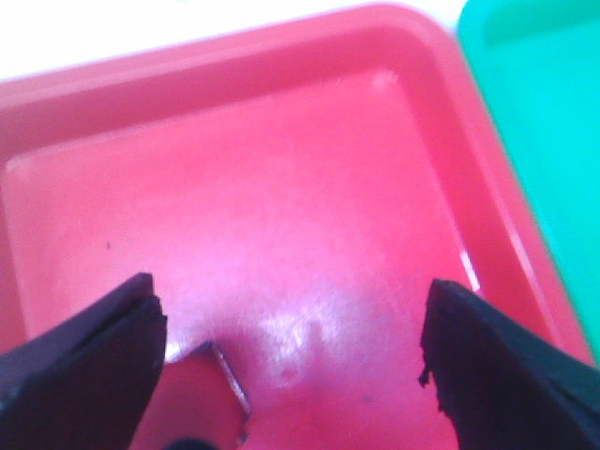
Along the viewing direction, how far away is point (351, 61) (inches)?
10.1in.
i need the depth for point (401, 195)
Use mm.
250mm.
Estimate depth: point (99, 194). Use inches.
9.2in.
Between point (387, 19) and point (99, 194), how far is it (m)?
0.174m.
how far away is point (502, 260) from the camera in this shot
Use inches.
8.8in.
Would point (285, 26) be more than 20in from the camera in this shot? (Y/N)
N.
